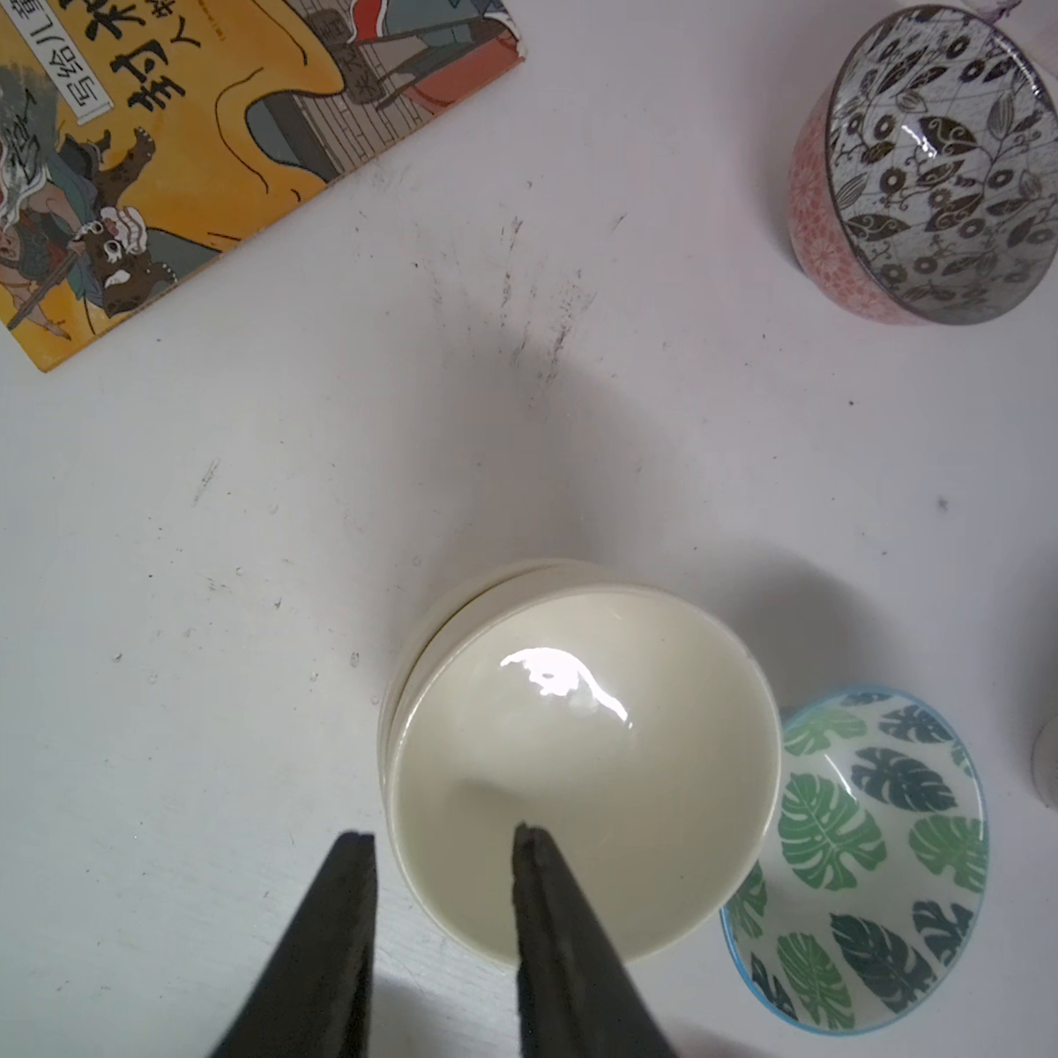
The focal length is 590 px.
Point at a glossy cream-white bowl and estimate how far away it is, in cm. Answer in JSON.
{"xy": [584, 711], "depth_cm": 21.6}
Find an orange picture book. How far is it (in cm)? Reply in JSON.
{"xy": [96, 137], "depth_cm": 21.3}
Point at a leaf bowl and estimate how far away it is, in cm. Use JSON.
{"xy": [848, 916], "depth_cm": 25.4}
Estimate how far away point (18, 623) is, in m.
0.21
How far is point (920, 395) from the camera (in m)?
0.30
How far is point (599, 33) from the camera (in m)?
0.26
